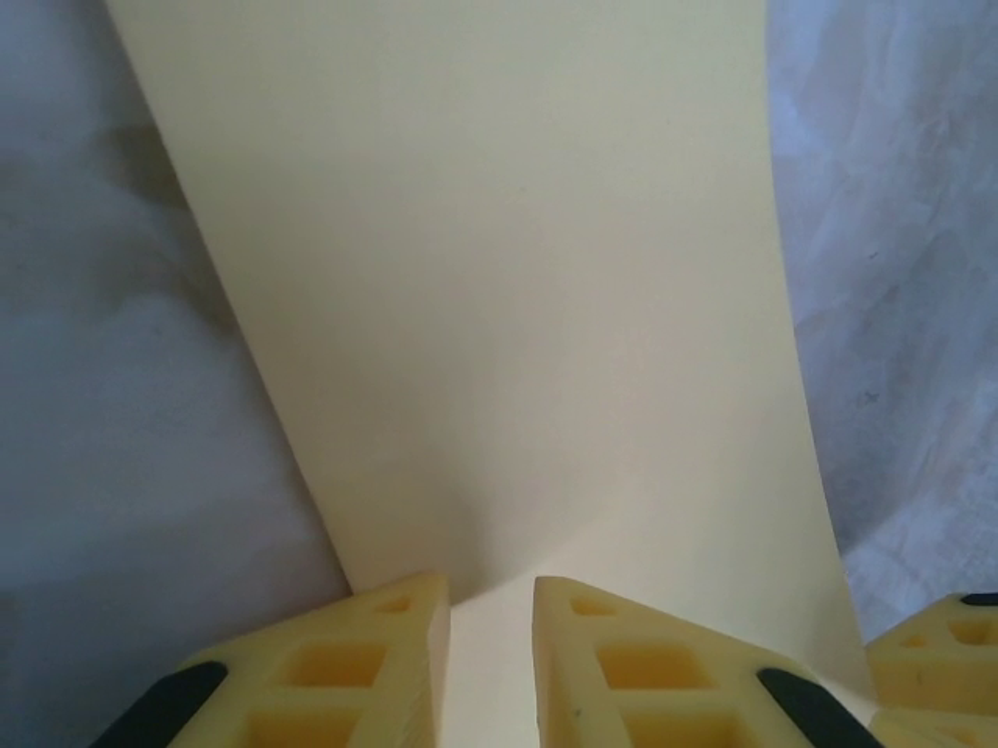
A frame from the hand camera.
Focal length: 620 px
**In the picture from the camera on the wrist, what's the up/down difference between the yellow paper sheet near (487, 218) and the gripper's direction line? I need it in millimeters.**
Offset is 56 millimeters up.

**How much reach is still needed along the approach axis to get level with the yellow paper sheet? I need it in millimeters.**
Approx. 10 millimeters.

